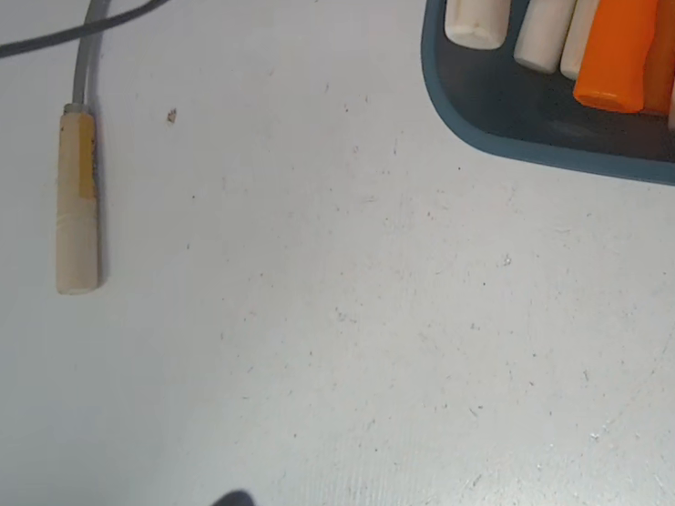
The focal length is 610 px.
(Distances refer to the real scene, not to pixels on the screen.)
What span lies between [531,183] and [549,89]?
1.84 inches

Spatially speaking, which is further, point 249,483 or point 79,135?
point 79,135

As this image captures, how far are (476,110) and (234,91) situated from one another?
0.708ft

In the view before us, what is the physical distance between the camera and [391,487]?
355mm

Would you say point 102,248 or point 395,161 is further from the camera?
point 102,248

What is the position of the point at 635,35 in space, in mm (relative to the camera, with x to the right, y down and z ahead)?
(126, -86, 233)

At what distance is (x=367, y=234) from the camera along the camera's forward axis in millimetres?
366

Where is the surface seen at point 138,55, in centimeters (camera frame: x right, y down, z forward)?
(-14.0, -13.9, 49.0)

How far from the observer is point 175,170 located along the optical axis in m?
0.461

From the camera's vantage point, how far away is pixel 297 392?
394 mm

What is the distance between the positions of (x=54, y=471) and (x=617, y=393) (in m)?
0.412

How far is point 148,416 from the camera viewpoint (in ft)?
1.539

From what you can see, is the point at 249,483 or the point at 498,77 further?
the point at 249,483

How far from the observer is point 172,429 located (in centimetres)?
45.5

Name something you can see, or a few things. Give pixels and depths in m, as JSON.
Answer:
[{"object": "table", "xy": [556, 403], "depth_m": 0.297}]

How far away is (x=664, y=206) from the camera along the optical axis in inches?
10.34

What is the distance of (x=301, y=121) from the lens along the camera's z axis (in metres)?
0.397

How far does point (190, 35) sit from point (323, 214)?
0.556ft
